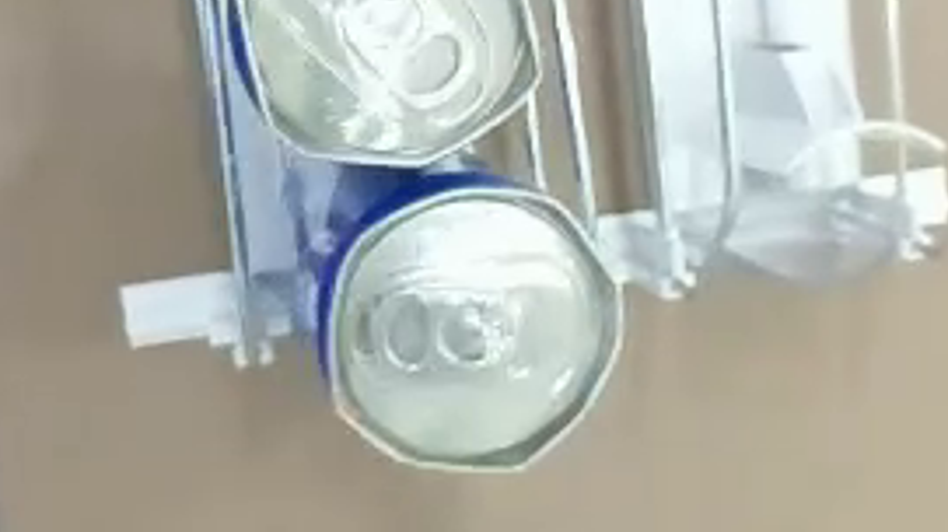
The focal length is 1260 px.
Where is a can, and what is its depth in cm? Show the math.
Pixel: (379, 8)
Opposite edges: (227, 29), (527, 7)
Size in the image = √((527 − 227)² + (29 − 7)²) = 301 px
Physical size ≈ 4.9 cm
Depth = focal length × physical size / size in the image = 1260 × 4.9 / 301 = 20.5 cm
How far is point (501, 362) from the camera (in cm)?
21.3
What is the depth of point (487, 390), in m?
0.213
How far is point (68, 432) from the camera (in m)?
0.352
